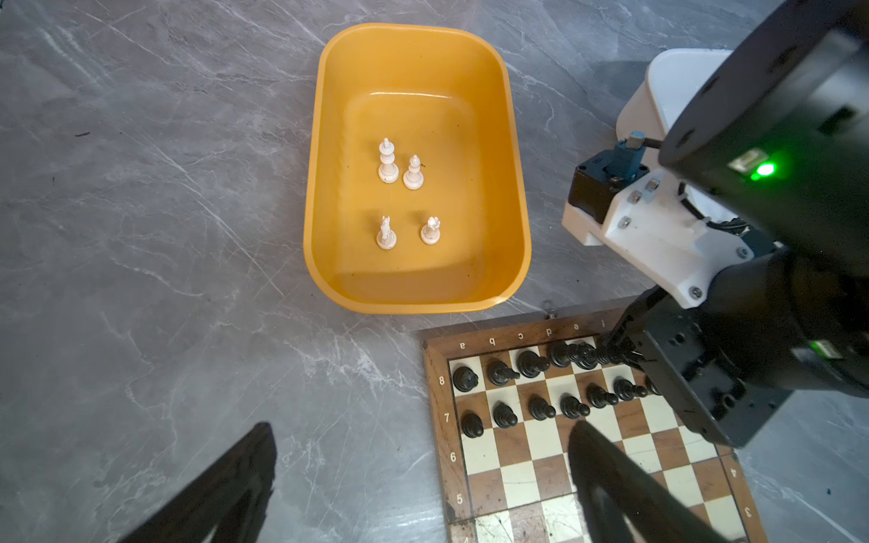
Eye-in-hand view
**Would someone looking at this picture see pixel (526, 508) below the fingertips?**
yes

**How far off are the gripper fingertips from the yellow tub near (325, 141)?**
23 cm

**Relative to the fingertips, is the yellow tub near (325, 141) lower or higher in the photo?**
higher

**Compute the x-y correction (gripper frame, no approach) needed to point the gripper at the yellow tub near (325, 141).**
left by 8 cm / up by 6 cm

